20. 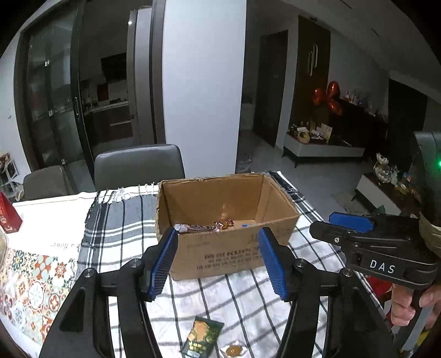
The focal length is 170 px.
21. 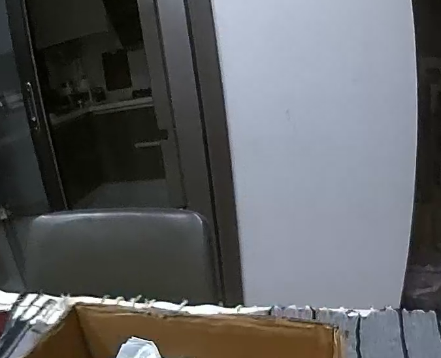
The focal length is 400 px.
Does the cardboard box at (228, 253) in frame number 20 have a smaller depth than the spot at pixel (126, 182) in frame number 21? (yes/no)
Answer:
yes
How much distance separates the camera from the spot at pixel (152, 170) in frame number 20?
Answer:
59.6 cm
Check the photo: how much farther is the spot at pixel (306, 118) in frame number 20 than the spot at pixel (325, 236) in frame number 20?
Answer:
204.1 cm
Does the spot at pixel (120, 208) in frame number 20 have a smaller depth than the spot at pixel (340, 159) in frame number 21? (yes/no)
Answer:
yes
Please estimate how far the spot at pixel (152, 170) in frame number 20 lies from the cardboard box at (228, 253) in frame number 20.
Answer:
45.5 cm
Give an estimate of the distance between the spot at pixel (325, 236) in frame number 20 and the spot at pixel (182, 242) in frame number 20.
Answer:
18.0 cm
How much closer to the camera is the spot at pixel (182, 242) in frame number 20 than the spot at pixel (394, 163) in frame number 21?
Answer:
95.8 cm
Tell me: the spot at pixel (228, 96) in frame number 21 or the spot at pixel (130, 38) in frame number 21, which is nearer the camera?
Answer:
the spot at pixel (228, 96) in frame number 21
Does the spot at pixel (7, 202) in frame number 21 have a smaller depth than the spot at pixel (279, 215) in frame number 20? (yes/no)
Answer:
no
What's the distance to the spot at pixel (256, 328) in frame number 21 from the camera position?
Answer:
28.6 cm
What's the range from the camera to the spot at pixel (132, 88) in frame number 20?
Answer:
111.4 cm
